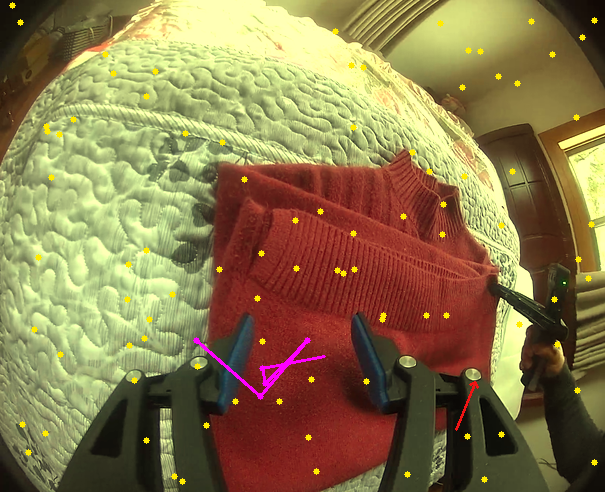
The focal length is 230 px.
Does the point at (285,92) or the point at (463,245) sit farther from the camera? point at (463,245)
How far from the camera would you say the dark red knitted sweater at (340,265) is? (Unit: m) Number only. 0.180
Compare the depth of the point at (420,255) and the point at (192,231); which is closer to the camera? point at (192,231)
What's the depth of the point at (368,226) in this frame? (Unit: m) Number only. 0.214
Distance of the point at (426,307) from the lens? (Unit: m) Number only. 0.225
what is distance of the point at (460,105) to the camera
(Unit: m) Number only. 1.201
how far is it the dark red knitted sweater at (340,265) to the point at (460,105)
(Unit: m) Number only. 1.980
